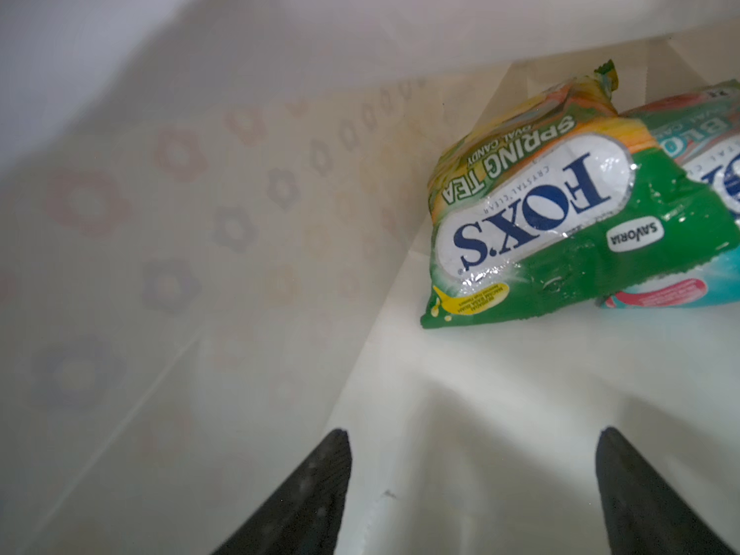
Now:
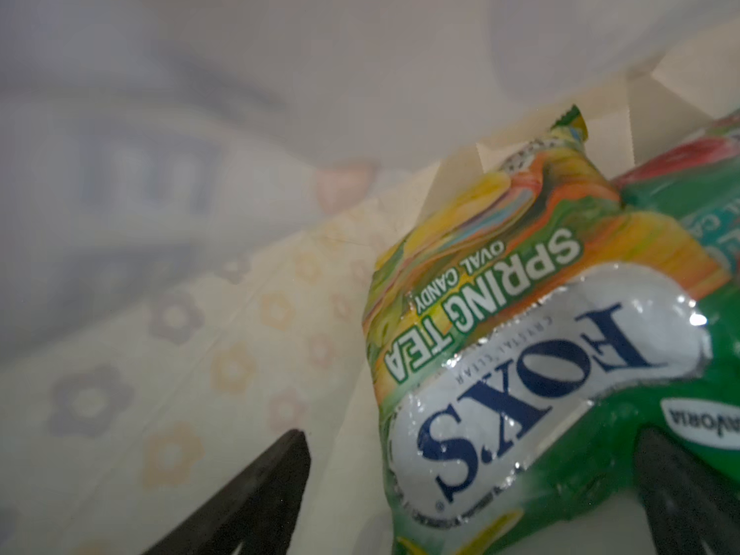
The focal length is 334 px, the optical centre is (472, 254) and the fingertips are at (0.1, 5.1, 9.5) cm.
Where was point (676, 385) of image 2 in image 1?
[615, 216]
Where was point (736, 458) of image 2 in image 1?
[645, 251]
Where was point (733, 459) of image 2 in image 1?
[643, 253]
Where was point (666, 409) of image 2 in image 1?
[609, 237]
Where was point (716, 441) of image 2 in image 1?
[635, 245]
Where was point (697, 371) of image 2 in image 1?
[625, 199]
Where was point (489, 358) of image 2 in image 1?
[506, 198]
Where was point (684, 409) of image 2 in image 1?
[618, 233]
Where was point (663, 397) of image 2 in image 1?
[608, 230]
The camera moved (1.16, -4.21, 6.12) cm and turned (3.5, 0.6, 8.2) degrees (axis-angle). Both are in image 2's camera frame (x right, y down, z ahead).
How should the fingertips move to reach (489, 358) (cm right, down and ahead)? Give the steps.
In image 1: (506, 198)
Lens distortion: small, but non-square pixels can throw off triangulation
Depth ≈ 10.5 cm
Right of the camera ≈ 0.5 cm
Down from the camera ≈ 3.1 cm
Offset = (right, down, depth) − fingertips = (0.5, 3.1, 10.5) − (0.1, 5.1, 9.5) = (0.4, -2.0, 1.0) cm
Between the fingers? no
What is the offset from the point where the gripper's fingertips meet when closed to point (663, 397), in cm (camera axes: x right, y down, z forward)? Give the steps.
In image 1: (608, 230)
Lens distortion: small
Corrected for the turn = (608, 230) rotated by (-3.5, -0.6, -8.2) degrees = (600, 232)
Parallax in y = 232 − 397 = -165 px
Pixels from centre = 232 − 254 = -22 px
Depth = (focal length × move down − pixels from centre × move ahead) / parallax = (334 × (-4.21) − (-22) × 6.12) / (-165) = (-1406.14 − (-134.64)) / (-165) = -1271.5 / (-165) = 7.7 cm
Right of the camera ≈ 4.5 cm
Down from the camera ≈ 3.1 cm
Offset = (right, down, depth) − fingertips = (4.5, 3.1, 7.7) − (0.1, 5.1, 9.5) = (4.4, -2.0, -1.8) cm
Between the fingers? no
